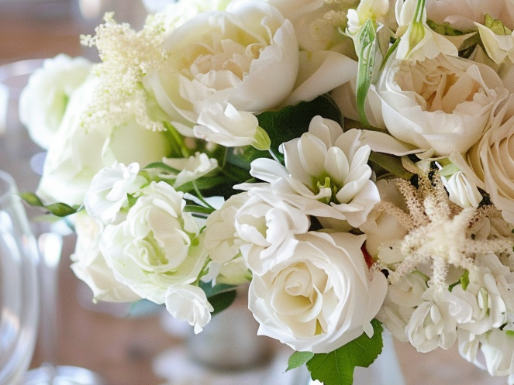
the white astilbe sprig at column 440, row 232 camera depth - 77.6 centimeters
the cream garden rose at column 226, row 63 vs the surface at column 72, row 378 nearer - the cream garden rose at column 226, row 63
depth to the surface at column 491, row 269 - 80.0 centimeters
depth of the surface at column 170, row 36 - 82.9 centimeters
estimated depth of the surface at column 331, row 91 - 84.8 centimeters
